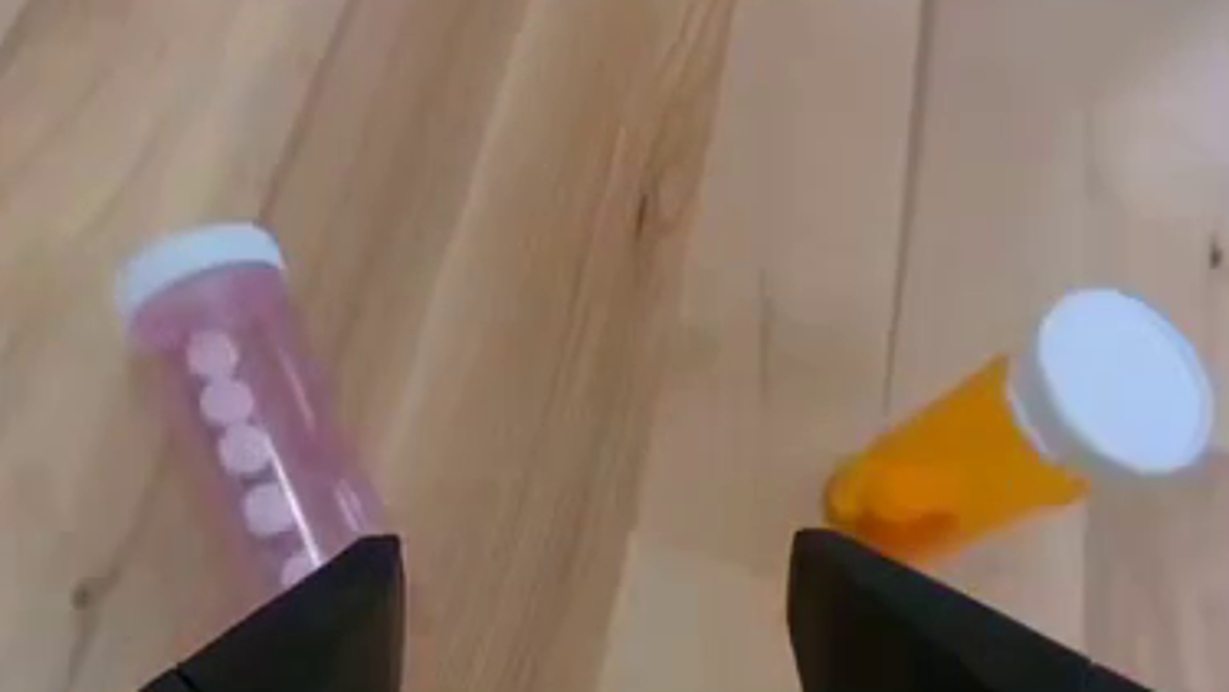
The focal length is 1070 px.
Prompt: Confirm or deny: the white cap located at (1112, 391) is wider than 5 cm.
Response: No.

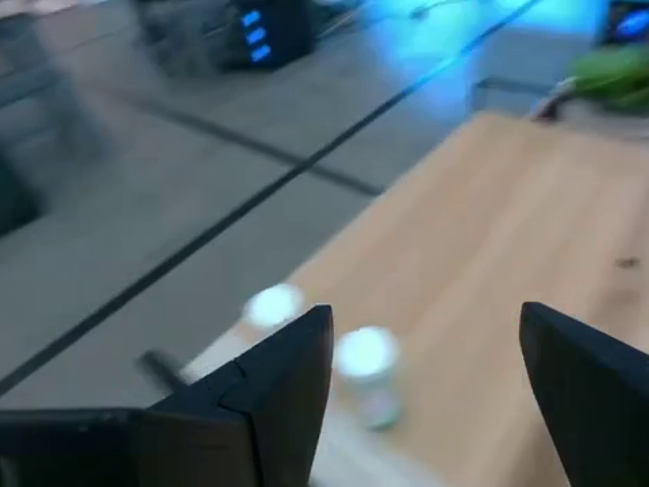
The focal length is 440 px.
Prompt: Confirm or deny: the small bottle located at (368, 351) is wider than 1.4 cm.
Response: Yes.

